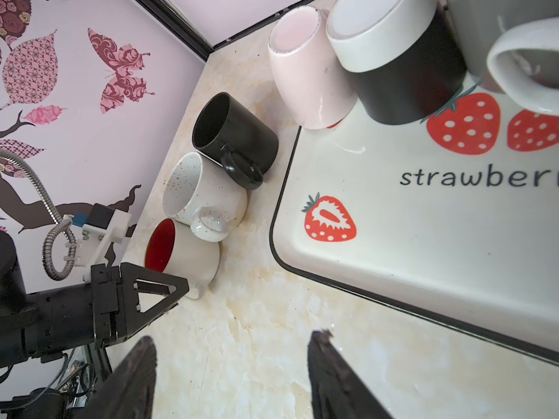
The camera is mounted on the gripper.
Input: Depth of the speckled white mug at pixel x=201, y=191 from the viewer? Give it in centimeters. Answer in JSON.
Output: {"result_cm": 31.4}
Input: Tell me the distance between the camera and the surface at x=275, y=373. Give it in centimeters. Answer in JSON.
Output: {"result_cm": 27.9}
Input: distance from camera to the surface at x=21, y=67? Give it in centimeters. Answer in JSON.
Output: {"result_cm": 45.8}
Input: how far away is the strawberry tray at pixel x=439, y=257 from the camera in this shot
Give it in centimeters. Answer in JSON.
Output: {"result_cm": 22.9}
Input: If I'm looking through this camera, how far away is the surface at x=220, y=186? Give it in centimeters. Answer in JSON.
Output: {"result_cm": 33.4}
